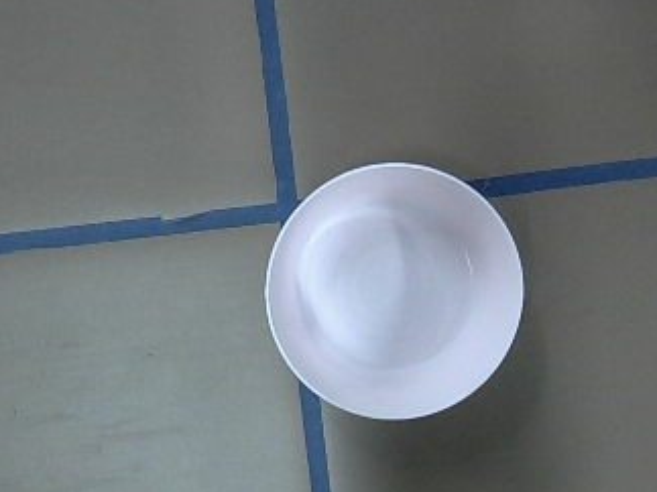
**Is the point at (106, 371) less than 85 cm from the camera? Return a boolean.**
true

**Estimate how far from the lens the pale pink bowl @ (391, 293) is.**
approximately 47.9 cm

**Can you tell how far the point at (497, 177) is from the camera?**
approximately 47.8 cm

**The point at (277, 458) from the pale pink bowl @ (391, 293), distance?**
approximately 10.4 cm

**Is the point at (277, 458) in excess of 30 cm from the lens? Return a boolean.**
true

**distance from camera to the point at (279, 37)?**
approximately 47.7 cm

